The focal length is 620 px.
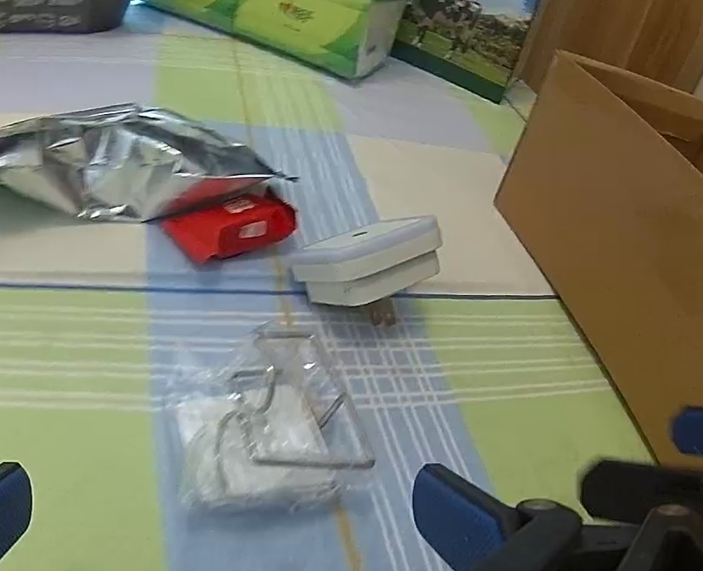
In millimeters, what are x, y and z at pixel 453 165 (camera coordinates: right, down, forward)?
(82, -94, 478)

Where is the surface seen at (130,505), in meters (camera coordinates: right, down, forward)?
(-0.079, 0.081, 0.206)

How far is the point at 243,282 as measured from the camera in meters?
0.313

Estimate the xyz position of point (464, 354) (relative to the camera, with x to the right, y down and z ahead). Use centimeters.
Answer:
(6.0, 3.5, 32.3)

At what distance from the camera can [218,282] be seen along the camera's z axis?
1.008ft

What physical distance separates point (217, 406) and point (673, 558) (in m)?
0.201

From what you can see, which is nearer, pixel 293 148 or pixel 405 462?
pixel 405 462

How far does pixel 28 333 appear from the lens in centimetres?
24.8

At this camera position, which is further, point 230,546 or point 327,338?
point 327,338

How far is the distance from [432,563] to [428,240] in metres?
0.146

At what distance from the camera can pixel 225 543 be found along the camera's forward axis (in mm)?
207

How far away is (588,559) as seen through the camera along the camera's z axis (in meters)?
0.086

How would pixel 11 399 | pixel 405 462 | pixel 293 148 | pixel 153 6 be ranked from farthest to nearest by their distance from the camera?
pixel 153 6, pixel 293 148, pixel 405 462, pixel 11 399

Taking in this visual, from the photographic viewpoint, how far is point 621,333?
335 millimetres

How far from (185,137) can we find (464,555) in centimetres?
25.2

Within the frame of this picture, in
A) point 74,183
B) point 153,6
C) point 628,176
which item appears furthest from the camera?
point 153,6

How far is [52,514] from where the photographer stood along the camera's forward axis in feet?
0.628

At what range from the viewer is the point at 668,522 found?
0.282 ft

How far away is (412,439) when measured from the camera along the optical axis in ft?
0.890

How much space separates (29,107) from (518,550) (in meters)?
0.421

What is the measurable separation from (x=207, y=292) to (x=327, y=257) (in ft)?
0.214

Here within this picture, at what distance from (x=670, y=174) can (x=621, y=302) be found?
79 millimetres
